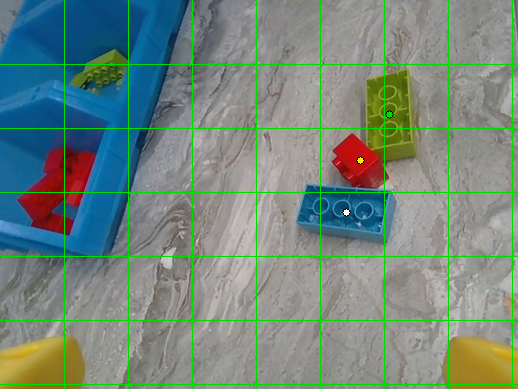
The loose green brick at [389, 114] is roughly 3.4cm across.
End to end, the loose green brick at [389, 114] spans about 6.7cm.
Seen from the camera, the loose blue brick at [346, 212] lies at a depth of 26.5cm.
